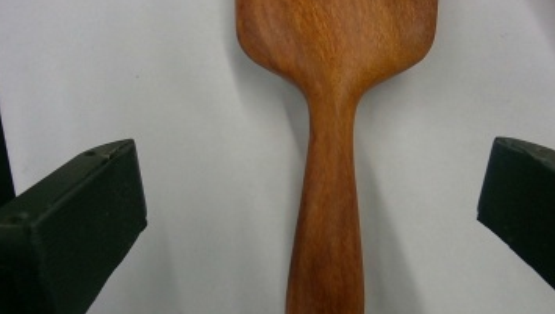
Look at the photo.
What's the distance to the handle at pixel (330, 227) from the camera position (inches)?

5.0 in

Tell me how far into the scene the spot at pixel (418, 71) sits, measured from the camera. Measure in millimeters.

163 mm

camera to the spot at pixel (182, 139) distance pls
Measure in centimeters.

16.1 cm

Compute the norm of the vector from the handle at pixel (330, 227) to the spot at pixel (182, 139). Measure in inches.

3.2 in

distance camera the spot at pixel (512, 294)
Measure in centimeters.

13.9 cm

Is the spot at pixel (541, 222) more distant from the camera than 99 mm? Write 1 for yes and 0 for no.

0

